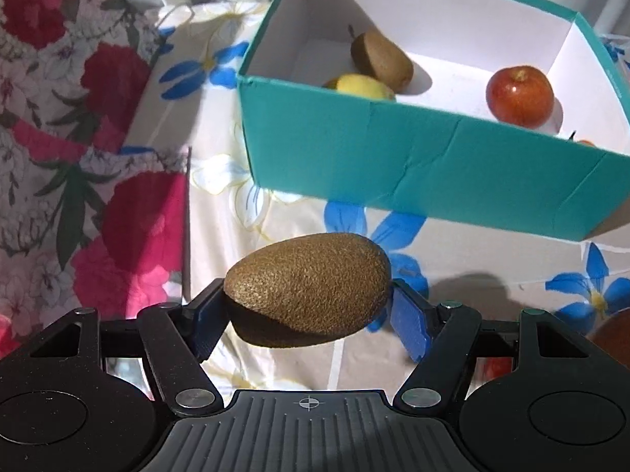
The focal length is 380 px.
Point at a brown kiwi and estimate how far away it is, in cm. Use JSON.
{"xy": [307, 289], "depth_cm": 12.3}
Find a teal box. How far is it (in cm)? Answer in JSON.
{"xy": [430, 153], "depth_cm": 22.2}
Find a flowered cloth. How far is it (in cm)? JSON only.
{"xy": [25, 220], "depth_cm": 23.1}
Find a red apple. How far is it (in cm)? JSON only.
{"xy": [518, 93], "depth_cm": 30.0}
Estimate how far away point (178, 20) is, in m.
0.43
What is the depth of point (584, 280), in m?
0.25
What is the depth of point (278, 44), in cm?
29.1
